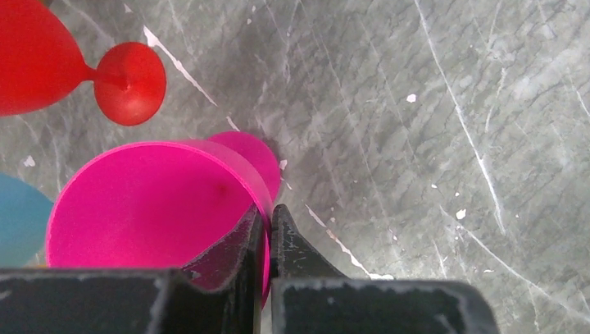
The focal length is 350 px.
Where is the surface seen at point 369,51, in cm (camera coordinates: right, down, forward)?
(5.7, -8.9, 27.4)

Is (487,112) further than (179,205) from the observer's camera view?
Yes

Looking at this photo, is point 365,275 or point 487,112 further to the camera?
point 365,275

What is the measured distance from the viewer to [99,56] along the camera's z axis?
32.1cm

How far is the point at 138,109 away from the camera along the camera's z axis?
313mm

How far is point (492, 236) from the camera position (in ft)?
0.87

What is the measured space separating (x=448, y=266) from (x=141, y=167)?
232mm

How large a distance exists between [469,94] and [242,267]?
0.24 m

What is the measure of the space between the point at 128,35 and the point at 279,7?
14.1cm

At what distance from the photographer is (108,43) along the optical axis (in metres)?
0.32

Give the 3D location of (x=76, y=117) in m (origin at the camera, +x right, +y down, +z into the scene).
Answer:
(-0.208, -0.047, 0.329)

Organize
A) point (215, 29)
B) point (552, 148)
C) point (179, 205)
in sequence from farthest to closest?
point (215, 29), point (552, 148), point (179, 205)

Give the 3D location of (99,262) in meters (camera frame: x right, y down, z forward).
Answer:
(-0.081, 0.040, 0.144)

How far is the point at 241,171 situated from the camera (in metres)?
0.13

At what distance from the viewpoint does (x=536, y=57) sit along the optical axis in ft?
0.83

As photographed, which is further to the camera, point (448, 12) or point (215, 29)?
point (215, 29)

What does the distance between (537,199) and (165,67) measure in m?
0.31

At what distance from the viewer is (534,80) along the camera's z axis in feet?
0.83

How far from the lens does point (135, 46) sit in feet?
1.02

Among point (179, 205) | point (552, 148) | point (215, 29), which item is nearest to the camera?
point (179, 205)

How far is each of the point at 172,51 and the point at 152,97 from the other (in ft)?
0.14

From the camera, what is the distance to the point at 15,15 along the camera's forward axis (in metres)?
0.18

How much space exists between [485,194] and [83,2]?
38.3cm
